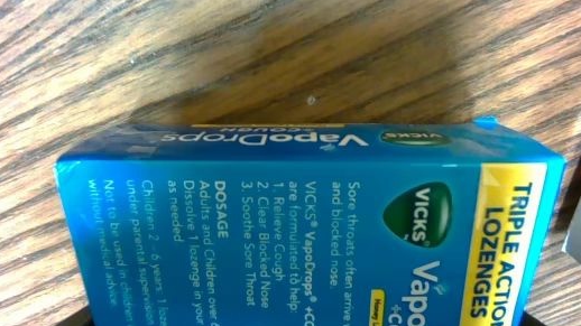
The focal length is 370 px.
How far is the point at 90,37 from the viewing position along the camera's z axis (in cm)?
7.6

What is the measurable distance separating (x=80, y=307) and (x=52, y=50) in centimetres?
6.7

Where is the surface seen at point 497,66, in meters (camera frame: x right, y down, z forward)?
(0.045, -0.021, 0.078)

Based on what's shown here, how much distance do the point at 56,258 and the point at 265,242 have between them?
0.067 m

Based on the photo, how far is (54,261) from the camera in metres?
0.094

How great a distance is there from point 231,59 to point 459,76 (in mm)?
50

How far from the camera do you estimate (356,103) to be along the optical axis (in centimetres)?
8.1

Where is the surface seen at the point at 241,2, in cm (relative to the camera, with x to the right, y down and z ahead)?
(-1.0, -3.3, 7.4)

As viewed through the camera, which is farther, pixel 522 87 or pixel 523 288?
pixel 522 87

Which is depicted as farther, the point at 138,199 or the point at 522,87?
the point at 522,87

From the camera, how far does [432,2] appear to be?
7.4 cm

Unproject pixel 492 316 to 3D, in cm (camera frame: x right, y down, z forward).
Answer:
(3.5, 2.6, 6.1)

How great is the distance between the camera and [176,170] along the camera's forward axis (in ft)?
0.185

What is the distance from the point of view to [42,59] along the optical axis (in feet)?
0.254

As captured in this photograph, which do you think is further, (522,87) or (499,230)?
(522,87)

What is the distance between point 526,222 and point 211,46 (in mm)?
67

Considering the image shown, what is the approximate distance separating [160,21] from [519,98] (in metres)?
0.080

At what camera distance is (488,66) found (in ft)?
0.256

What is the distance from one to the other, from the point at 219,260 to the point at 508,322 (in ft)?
0.166

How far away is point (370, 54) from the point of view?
77 millimetres

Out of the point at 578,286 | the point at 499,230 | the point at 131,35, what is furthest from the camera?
the point at 578,286

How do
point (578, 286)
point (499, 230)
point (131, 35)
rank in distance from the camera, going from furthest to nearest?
point (578, 286) → point (131, 35) → point (499, 230)

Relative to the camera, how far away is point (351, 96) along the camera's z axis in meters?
0.080
